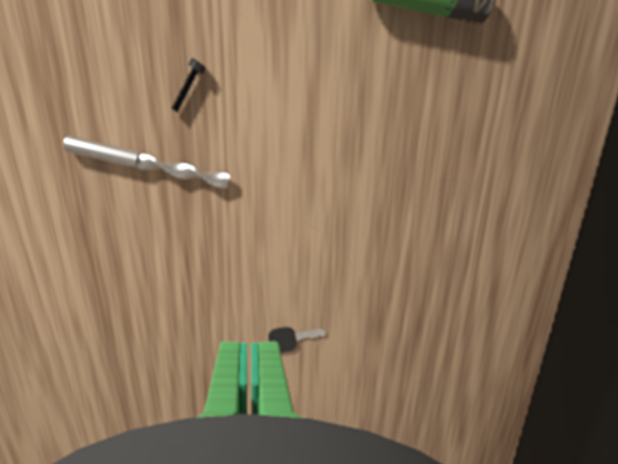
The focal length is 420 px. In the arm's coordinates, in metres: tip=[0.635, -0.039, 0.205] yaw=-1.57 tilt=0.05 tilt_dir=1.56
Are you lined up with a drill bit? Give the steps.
Drill bit: pixel (141, 160)
Spot straight below the gripper: (264, 195)
Offset right in the image ≈ -0.091 m
Offset up in the image ≈ 0.026 m
Image right, in the arm's axes = (cos(yaw), sin(yaw)) = (cos(-1.57), sin(-1.57)) = (0.001, -1.000)
Image up, in the arm's axes = (-sin(yaw), cos(yaw)) = (1.000, 0.001)
Move = offset right * image right + offset up * image up = -0.091 * (0.001, -1.000) + 0.026 * (1.000, 0.001) = (0.026, 0.091) m
Goal = tip + move = (0.635, -0.039) + (0.026, 0.091) = (0.661, 0.052) m
Distance to move = sqrt(0.026^2 + 0.091^2) = 0.095 m
Lined up (within 0.02 m)? 0.095 >= 0.02, so no
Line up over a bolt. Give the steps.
Bolt: pixel (188, 83)
Spot straight below the gripper: (264, 195)
Offset right in the image ≈ -0.053 m
Offset up in the image ≈ 0.077 m
Image right, in the arm's axes = (cos(yaw), sin(yaw)) = (cos(-1.57), sin(-1.57)) = (0.001, -1.000)
Image up, in the arm's axes = (-sin(yaw), cos(yaw)) = (1.000, 0.001)
Move = offset right * image right + offset up * image up = -0.053 * (0.001, -1.000) + 0.077 * (1.000, 0.001) = (0.077, 0.053) m
Goal = tip + move = (0.635, -0.039) + (0.077, 0.053) = (0.712, 0.014) m
Distance to move = sqrt(0.077^2 + 0.053^2) = 0.093 m
Lined up before moving (within 0.02 m)? 0.093 >= 0.02, so no
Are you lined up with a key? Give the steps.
Key: pixel (292, 337)
Spot straight below the gripper: (264, 195)
Offset right in the image ≈ 0.026 m
Offset up in the image ≈ -0.124 m
Image right, in the arm's axes = (cos(yaw), sin(yaw)) = (cos(-1.57), sin(-1.57)) = (0.001, -1.000)
Image up, in the arm's axes = (-sin(yaw), cos(yaw)) = (1.000, 0.001)
Move = offset right * image right + offset up * image up = 0.026 * (0.001, -1.000) + (-0.124) * (1.000, 0.001) = (-0.124, -0.026) m
Goal = tip + move = (0.635, -0.039) + (-0.124, -0.026) = (0.511, -0.065) m
Distance to move = sqrt((-0.124)^2 + (-0.026)^2) = 0.127 m
Lined up (within 0.02 m)? 0.127 >= 0.02, so no
